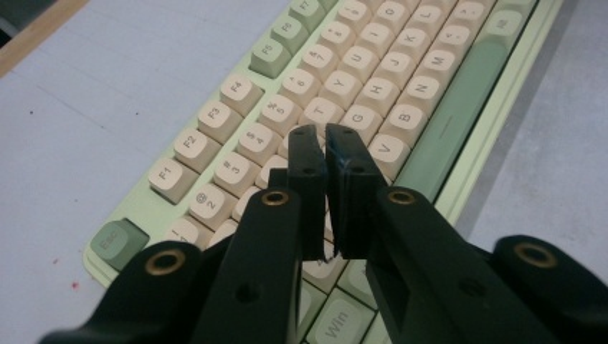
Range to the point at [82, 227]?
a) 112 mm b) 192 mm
b)
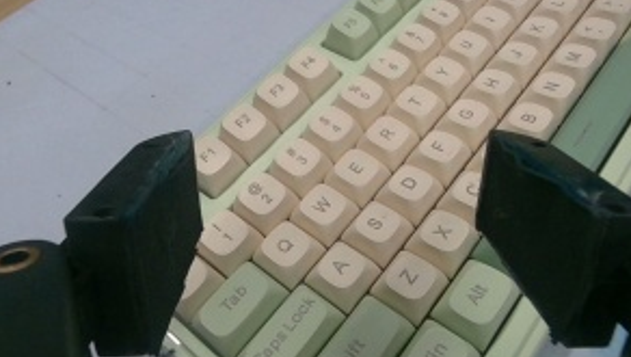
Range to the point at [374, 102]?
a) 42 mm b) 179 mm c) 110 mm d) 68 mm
b)
